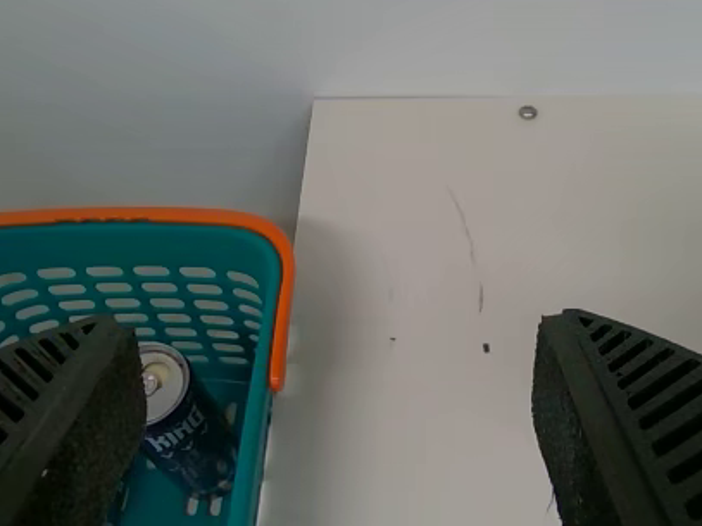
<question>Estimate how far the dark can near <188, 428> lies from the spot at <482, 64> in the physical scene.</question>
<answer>333 millimeters</answer>
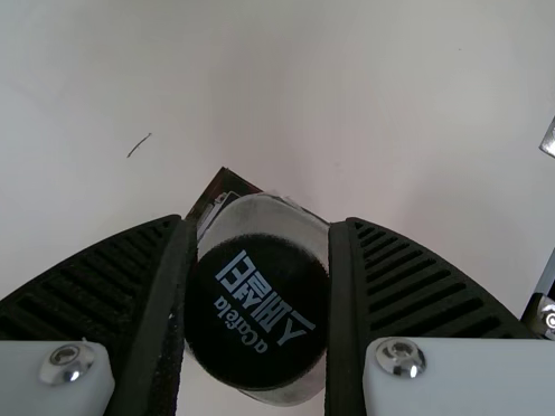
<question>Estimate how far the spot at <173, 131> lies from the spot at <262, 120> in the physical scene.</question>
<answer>61 millimeters</answer>
